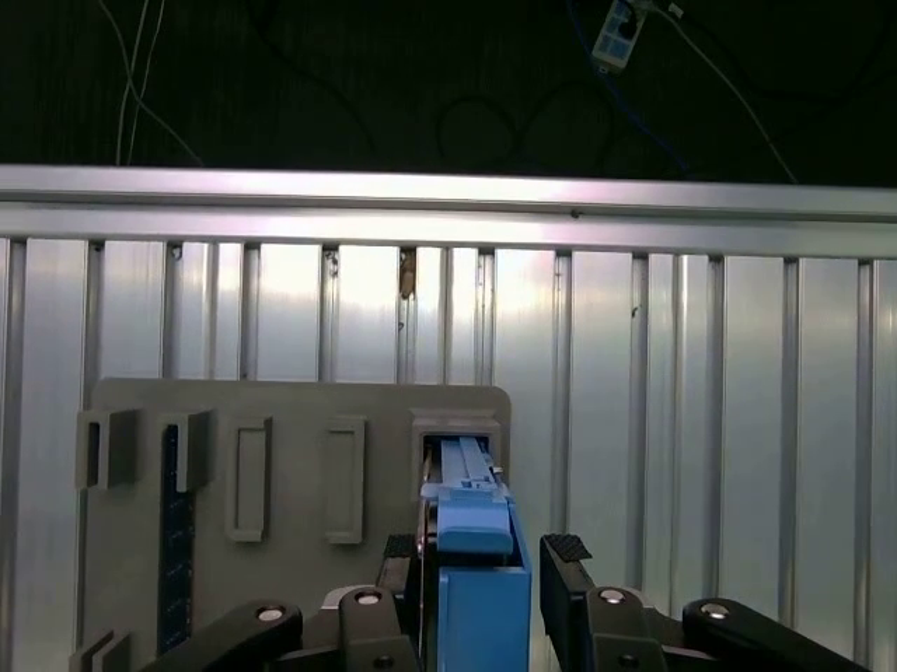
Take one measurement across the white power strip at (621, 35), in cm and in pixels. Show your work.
Actual size ≈ 7.1 cm
Edge pixels: (603, 27), (635, 41)
Size in pixels = √((635 − 603)² + (41 − 27)²) = 35 px
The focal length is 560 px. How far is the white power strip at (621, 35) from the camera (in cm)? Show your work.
Distance from the camera = focal length × actual size / size in pixels = 560 × 7.1 / 35 = 113.6 cm
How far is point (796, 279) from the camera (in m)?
0.290
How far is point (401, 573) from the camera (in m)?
0.128
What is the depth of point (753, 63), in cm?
112.3
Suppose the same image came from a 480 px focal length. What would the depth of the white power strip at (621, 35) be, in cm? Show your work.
Distance from the camera = focal length × actual size / size in pixels = 480 × 7.1 / 35 = 97.4 cm
